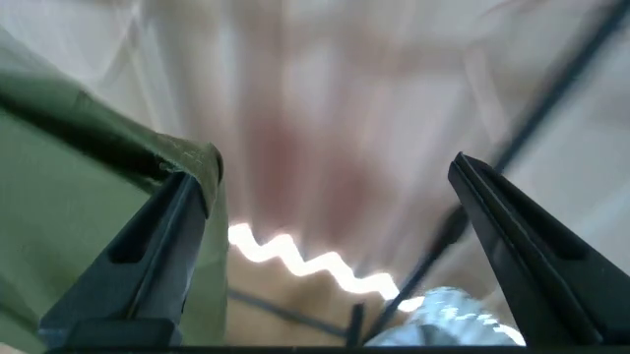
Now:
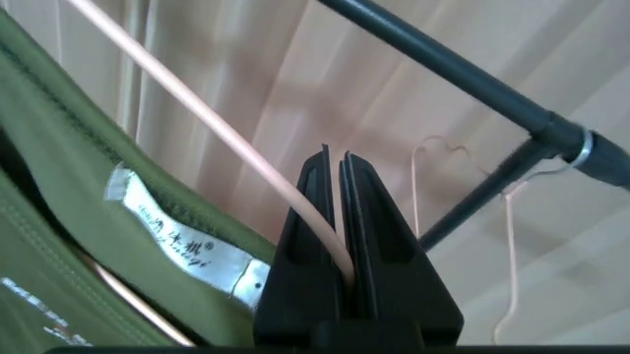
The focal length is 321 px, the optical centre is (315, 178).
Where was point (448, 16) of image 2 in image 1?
out of view
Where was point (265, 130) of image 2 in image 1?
[283, 81]
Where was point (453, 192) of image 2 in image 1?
[529, 78]
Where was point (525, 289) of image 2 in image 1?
out of view
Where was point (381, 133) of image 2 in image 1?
[415, 34]
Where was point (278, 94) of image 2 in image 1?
[282, 34]
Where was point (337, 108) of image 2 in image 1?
[352, 23]
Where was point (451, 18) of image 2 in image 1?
out of view
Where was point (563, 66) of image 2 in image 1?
out of view
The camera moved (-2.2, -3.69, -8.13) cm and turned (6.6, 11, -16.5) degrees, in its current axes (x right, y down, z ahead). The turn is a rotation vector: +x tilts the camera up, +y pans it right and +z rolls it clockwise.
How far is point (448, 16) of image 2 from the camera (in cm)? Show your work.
In image 1: out of view, so can't triangulate
Depth by eye ≈ 45.4 cm
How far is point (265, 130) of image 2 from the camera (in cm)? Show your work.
In image 1: (283, 81)
Lens distortion: small
Without the rotation = (283, 81) rotated by (-6.6, -11, 16.5) degrees = (246, 104)
Disparity in y = 104 - 130 = -26 px
Pixels from centre = 104 - 178 = -74 px
Depth = (focal length × move down - pixels from centre × move ahead) / disparity = (321 × (-3.69) - (-74) × (-8.13)) / (-26) = (-1184.49 - 601.62) / (-26) = -1786.11 / (-26) = 68.7 cm
